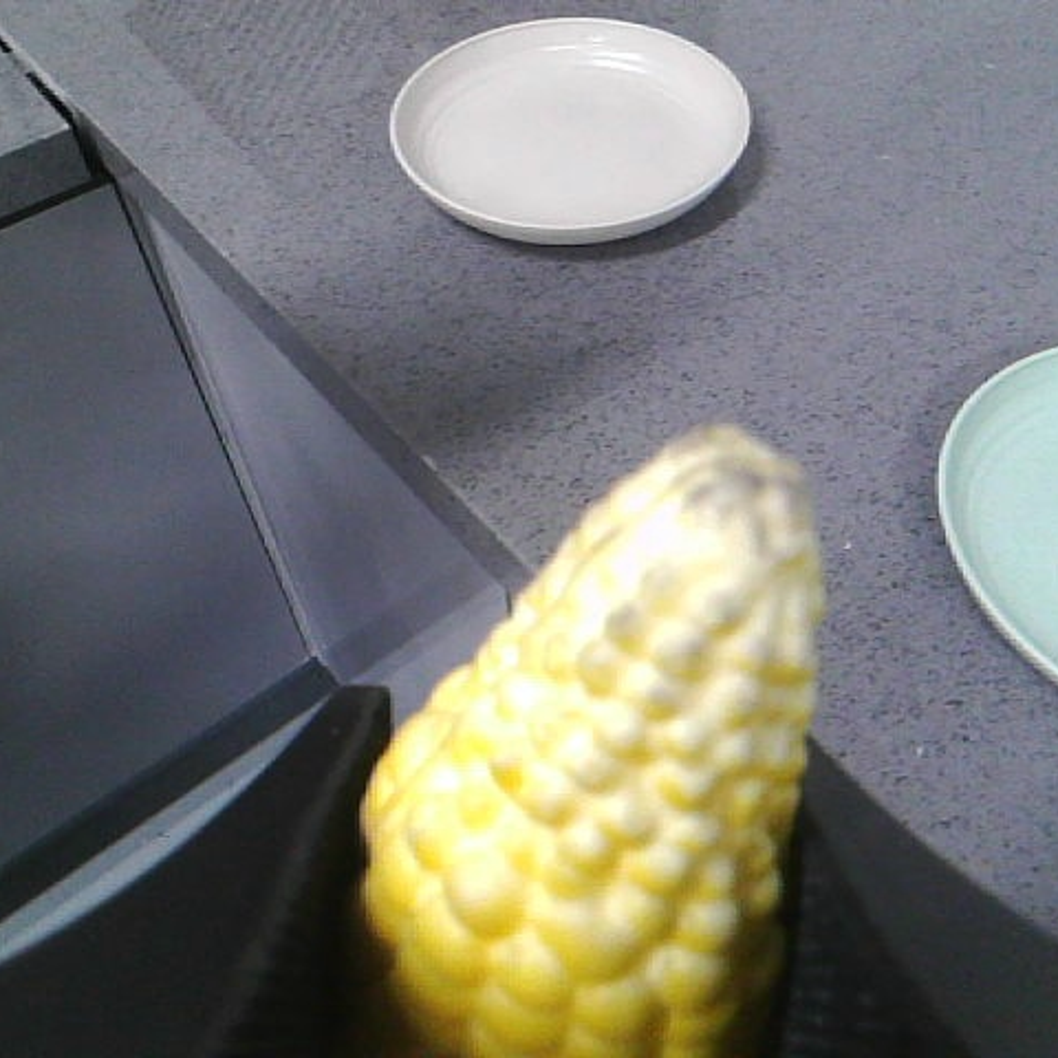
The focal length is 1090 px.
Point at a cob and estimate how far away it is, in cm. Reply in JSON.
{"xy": [580, 810], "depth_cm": 7.7}
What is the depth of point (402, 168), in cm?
62.2
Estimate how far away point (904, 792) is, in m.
0.384
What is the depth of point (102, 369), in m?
0.786
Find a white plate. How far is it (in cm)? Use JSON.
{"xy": [549, 131], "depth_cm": 63.1}
